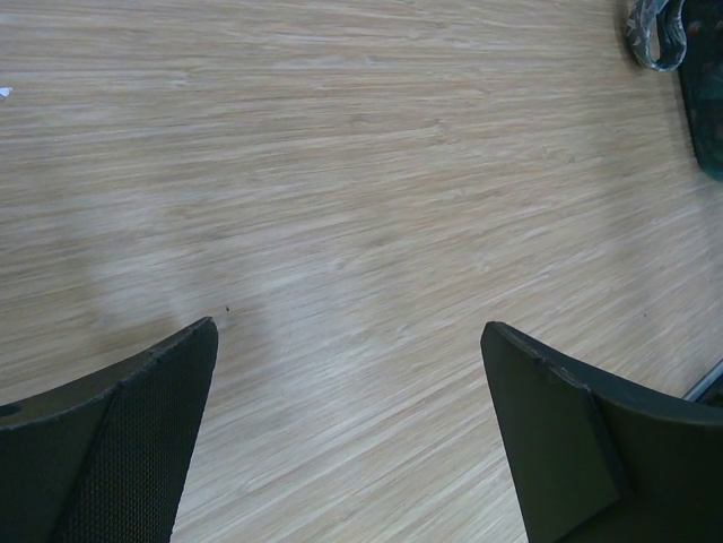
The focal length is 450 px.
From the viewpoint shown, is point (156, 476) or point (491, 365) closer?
point (156, 476)

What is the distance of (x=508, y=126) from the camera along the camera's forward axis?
1.023ft

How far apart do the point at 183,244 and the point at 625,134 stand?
1.298 feet

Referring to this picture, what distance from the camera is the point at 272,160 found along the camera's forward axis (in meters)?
0.215

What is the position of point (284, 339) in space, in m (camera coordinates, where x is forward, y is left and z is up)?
(0.212, 0.037, -0.031)

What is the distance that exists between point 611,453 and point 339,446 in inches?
6.61

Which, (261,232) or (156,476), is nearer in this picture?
(156,476)

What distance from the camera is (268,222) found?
0.694ft

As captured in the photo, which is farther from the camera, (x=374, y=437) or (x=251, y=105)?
(x=374, y=437)

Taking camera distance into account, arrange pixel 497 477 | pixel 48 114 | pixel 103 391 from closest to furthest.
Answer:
pixel 103 391 < pixel 48 114 < pixel 497 477

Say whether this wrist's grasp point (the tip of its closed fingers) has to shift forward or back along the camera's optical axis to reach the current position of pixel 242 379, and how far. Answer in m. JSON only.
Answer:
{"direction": "forward", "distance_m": 0.050}

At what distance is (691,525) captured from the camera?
6.2 centimetres

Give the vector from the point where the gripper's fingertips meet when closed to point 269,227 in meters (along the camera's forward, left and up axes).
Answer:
(0.062, 0.041, 0.040)

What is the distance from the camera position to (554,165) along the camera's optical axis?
0.338 metres

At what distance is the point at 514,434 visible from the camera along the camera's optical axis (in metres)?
0.120

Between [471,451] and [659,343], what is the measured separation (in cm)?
25.3

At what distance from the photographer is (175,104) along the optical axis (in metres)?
0.192

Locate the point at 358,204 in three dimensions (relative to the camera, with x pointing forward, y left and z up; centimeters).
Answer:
(24.0, 0.2, 3.8)

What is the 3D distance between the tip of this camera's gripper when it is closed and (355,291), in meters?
0.086

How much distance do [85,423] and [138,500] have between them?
2.9 centimetres

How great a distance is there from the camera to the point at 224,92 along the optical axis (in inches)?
8.03

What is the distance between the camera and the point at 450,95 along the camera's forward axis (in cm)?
28.3

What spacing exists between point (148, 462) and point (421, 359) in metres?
0.179

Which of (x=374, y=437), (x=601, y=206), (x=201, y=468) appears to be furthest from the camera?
(x=601, y=206)

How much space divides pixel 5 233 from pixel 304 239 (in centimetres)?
11.8

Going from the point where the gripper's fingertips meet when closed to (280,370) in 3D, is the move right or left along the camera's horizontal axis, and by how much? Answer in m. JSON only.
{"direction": "left", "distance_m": 0.035}

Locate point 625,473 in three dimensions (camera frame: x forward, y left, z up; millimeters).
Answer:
(72, -43, -33)
